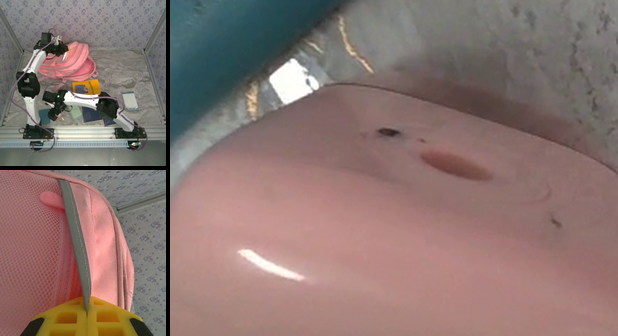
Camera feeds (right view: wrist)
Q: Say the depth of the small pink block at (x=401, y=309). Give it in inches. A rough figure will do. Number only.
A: 2
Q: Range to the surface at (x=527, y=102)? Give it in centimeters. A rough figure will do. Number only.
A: 13
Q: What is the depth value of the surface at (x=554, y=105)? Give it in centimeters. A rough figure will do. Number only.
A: 13
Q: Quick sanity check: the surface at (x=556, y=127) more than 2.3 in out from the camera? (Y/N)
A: Y
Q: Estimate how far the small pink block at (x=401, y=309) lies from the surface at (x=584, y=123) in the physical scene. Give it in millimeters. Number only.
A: 80
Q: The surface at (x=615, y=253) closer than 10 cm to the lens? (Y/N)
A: Y
